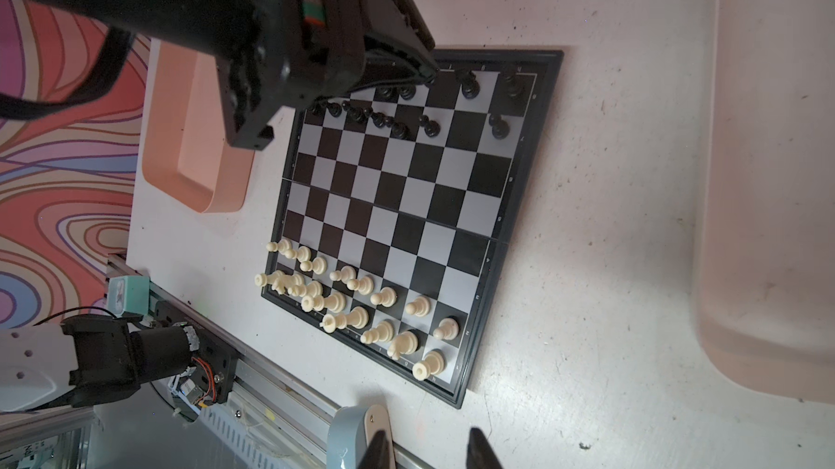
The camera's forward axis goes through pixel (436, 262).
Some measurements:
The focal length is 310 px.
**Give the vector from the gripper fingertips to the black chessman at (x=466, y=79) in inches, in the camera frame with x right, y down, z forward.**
(1.3, -7.1, 5.4)

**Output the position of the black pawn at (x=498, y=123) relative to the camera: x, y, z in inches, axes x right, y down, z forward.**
(2.1, -3.8, 8.8)

